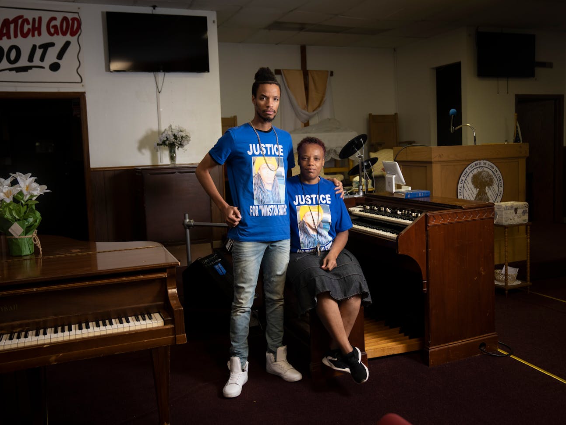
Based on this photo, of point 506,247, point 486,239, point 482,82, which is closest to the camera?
point 486,239

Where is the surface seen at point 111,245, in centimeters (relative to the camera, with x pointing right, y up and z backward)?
(-89, -17, -254)

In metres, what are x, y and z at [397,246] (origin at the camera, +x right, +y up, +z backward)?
(0.64, -0.19, -2.77)

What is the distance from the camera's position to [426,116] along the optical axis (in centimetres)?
843

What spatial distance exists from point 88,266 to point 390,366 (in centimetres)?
183

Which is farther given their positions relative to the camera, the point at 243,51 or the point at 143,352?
the point at 243,51

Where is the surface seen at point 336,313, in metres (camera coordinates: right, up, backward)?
(0.28, -0.54, -2.62)

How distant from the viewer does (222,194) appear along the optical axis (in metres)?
6.28

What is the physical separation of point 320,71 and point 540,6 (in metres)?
3.39

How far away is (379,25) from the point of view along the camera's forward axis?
734 cm

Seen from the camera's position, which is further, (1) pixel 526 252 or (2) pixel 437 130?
(2) pixel 437 130

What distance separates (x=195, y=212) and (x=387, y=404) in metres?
3.69

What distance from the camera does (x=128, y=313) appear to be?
202 cm

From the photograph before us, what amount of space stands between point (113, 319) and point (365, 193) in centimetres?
230

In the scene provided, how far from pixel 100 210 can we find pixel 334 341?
419 centimetres

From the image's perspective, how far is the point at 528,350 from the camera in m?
3.07

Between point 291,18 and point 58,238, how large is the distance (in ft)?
15.9

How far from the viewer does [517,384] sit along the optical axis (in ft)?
8.64

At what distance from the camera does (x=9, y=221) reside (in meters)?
2.31

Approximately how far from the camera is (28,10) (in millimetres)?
5447

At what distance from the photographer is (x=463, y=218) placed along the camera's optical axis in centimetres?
294

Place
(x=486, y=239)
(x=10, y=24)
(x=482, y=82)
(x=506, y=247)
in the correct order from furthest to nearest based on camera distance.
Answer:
(x=482, y=82)
(x=10, y=24)
(x=506, y=247)
(x=486, y=239)

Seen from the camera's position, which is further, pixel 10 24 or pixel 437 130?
pixel 437 130
